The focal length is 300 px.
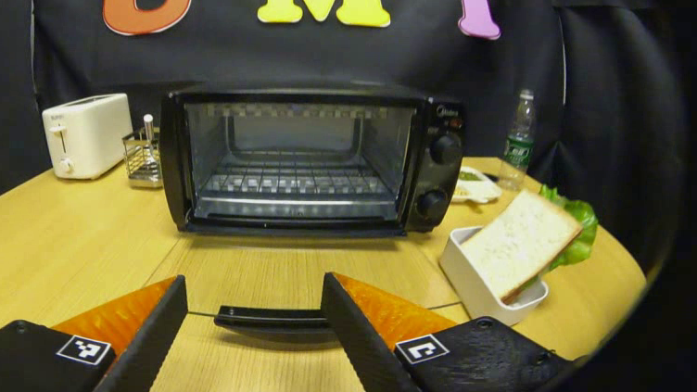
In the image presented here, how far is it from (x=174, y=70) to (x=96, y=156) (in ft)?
1.022

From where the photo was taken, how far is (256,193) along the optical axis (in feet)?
1.152

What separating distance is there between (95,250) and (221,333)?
0.191 metres

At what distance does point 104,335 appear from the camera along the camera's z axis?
0.067 m

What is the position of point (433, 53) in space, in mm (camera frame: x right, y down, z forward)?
(243, -387, 655)

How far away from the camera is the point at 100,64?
1.544ft

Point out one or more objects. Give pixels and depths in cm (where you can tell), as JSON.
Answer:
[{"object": "electric oven", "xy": [312, 159], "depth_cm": 49.5}, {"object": "door handle", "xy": [271, 319], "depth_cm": 19.2}, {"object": "worktop", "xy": [39, 255], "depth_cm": 19.3}, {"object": "glass door", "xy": [298, 273]}]

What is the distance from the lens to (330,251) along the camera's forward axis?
0.333 meters

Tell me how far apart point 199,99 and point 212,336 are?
0.796 ft

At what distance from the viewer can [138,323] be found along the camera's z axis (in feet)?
0.268

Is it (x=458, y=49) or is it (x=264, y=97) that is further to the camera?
(x=458, y=49)

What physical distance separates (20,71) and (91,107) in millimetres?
443

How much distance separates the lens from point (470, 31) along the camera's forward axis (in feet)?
2.132

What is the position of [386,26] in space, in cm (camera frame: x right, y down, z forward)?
(12.4, -44.5, 60.3)

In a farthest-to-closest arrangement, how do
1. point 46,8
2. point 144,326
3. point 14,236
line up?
1. point 46,8
2. point 14,236
3. point 144,326

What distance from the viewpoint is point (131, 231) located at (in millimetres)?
292

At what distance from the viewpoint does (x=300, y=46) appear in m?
0.581

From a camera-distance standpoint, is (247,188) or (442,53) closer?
(247,188)
